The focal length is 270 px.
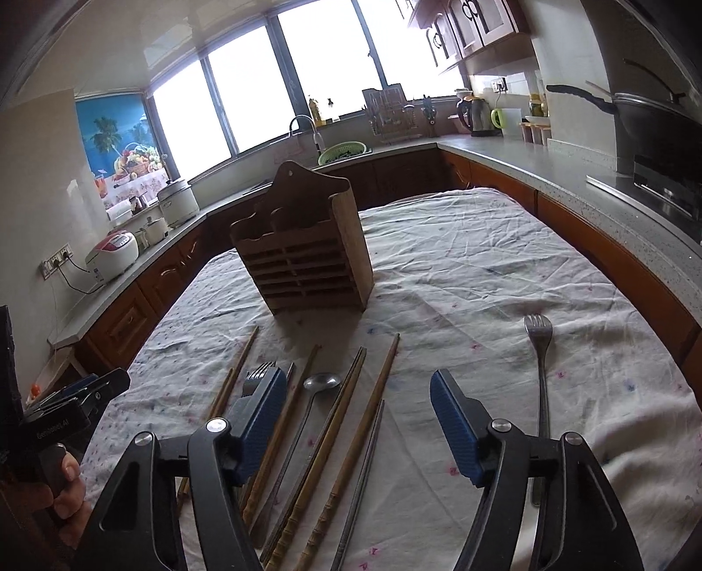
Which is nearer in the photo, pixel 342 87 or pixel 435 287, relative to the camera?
pixel 435 287

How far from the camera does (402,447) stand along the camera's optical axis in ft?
0.589

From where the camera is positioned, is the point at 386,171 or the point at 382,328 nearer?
the point at 382,328

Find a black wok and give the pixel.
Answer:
(649, 119)

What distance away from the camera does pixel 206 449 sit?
0.061 m

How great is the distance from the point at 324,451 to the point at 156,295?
1.275 m

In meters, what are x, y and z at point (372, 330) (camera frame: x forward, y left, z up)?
(0.294, -0.018, -0.031)

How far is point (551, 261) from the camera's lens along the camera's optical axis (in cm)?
29.1

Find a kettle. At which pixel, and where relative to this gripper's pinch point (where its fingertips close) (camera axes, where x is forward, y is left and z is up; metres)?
[478,114], offset (0.976, -0.663, 1.055)

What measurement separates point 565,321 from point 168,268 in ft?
4.951

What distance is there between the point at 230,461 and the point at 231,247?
5.801 feet

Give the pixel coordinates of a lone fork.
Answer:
(542, 352)

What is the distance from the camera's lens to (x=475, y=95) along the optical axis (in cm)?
146.0

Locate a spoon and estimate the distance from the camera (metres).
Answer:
(322, 383), 0.244 metres

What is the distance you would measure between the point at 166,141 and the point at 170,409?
2.691 metres

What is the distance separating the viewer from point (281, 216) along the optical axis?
0.955ft

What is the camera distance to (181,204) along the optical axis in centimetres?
147.3

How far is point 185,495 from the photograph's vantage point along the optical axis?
167 millimetres

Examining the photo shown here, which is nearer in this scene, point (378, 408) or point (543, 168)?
point (378, 408)

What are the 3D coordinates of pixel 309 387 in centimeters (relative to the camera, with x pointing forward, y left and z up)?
(24.1, 4.4, -8.0)

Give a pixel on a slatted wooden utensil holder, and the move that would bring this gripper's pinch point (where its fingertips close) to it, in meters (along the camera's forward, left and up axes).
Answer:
(307, 259), offset (0.174, 0.057, 0.085)

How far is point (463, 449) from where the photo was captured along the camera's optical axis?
0.243 feet
